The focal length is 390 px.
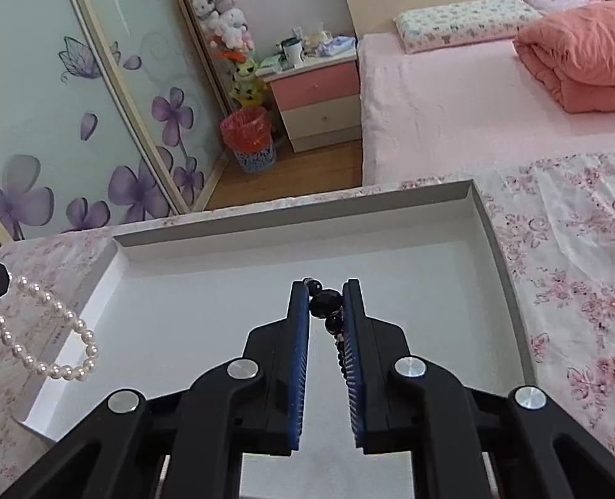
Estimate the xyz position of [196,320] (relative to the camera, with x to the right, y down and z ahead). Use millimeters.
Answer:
(-83, 55, 284)

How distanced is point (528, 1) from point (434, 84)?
0.916 m

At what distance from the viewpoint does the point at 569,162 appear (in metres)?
0.281

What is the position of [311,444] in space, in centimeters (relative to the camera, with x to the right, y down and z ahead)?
(0.1, 10.5, 19.0)

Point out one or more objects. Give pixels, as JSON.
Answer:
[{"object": "black bead bracelet", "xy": [326, 313]}]

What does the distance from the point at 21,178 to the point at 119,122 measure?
55.6 cm

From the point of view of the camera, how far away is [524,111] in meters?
0.911

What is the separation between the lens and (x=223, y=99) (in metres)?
2.205

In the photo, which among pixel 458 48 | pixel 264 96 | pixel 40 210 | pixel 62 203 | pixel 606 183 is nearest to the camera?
pixel 606 183

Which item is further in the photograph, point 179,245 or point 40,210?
point 40,210

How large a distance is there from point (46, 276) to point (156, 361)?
0.263 m

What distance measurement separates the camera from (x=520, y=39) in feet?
3.558

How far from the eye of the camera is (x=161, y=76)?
1.631 metres

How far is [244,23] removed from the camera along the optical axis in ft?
5.848

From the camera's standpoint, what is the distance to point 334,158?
187.7cm

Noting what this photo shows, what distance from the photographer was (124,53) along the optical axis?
4.465 feet

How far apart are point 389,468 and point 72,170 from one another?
1337 mm

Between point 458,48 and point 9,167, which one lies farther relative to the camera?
point 458,48
